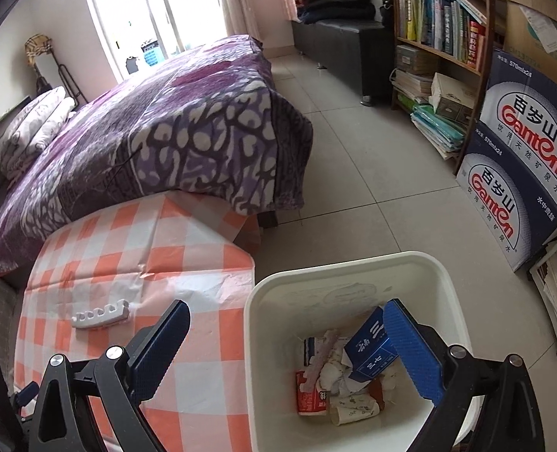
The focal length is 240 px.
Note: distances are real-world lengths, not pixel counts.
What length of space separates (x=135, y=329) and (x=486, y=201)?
2.686ft

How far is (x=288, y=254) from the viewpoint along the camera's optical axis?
563 mm

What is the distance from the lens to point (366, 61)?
754mm

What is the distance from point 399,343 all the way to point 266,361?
196mm

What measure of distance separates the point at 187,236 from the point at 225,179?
0.426ft

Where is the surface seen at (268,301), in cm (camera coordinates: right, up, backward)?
(-1.1, -8.3, -25.5)

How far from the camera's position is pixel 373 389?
0.327 m

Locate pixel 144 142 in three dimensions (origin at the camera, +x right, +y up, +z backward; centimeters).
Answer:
(-25.0, 15.8, -37.6)

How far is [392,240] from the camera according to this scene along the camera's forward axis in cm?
53.6

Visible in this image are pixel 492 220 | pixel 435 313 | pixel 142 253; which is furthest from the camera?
pixel 492 220

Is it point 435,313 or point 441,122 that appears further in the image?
point 441,122

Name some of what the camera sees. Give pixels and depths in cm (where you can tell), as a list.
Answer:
- paper cup (352, 410): 28.8 cm
- bookshelf (439, 30)
- blue carton (367, 354): 29.9 cm
- red-and-white packet (308, 401): 32.6 cm

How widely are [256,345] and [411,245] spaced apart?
0.465m

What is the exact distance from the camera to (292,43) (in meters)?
1.771

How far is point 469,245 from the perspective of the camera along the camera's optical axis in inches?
18.79

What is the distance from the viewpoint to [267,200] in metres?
0.438

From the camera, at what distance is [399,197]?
61.2 cm

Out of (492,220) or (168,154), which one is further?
(492,220)
